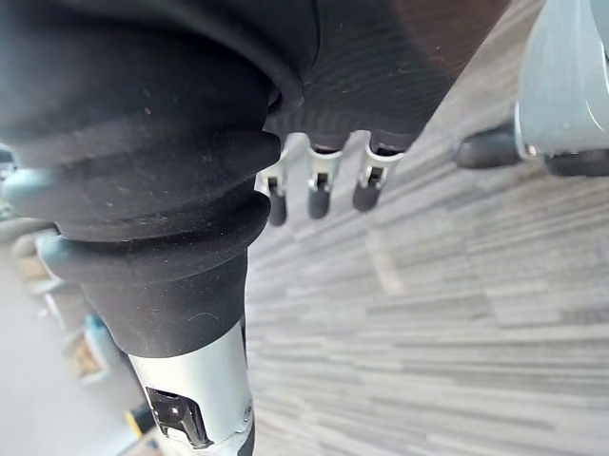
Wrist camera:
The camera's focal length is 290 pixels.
Of the spot at pixel 390,194 and the spot at pixel 155,114, the shallower in depth is the spot at pixel 155,114.
The depth of the spot at pixel 461,423 is 80 cm.
The spot at pixel 430,145 lies at roughly 59 cm from the camera.
The spot at pixel 295,298 sits deeper in the scene than the spot at pixel 583,207, by 69 cm.
The distance from the spot at pixel 390,194 to the spot at pixel 418,371 is 54 cm.
The spot at pixel 418,371 lies at roughly 84 cm from the camera.
